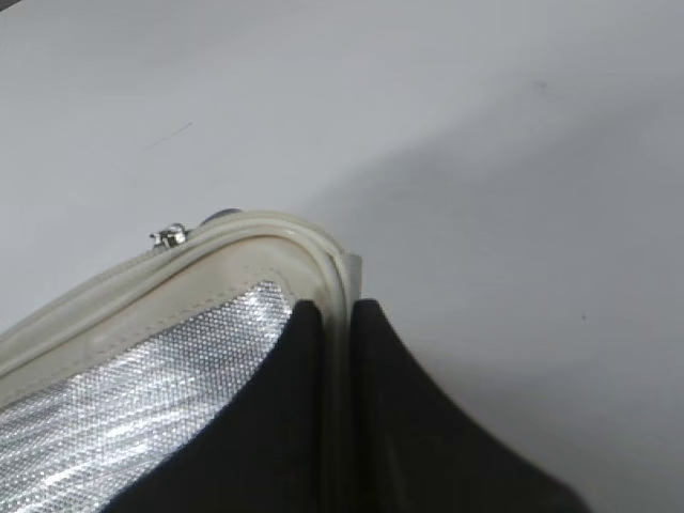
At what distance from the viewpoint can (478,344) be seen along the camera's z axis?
21.2 cm

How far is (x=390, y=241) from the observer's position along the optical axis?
0.244 m

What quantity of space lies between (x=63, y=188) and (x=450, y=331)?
0.854ft

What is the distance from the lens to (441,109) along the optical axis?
264 millimetres

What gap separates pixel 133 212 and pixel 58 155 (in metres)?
0.089

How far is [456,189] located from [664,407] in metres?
0.117

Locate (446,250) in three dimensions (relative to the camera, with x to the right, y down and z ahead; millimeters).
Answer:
(45, 6, 233)

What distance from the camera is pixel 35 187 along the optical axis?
0.344m

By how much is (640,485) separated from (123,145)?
0.318 metres

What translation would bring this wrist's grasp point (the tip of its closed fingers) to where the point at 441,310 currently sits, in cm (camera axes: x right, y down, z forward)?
(4.3, 0.6, 10.1)

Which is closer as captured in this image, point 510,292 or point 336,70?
point 510,292

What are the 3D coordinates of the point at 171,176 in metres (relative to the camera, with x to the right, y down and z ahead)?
(-0.101, -0.035, 0.308)

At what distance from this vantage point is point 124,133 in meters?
0.338

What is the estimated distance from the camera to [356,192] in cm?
26.1

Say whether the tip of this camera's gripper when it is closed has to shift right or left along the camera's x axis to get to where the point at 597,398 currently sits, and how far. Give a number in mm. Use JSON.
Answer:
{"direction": "right", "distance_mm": 93}

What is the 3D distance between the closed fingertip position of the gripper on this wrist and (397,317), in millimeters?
110

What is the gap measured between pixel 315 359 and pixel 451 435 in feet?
0.101

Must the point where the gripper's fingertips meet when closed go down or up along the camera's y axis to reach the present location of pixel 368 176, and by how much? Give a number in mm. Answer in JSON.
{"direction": "up", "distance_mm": 56}

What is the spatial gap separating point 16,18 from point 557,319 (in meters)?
0.484

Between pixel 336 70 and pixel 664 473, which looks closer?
pixel 664 473

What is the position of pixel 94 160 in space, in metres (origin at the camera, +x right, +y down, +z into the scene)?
(-0.159, -0.048, 0.336)

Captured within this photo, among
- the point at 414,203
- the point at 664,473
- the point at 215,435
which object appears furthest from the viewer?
the point at 414,203

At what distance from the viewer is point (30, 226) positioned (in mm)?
330

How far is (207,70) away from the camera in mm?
337

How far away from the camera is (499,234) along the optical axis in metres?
0.228

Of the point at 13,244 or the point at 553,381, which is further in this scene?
the point at 13,244

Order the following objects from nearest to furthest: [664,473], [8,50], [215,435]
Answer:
[215,435], [664,473], [8,50]
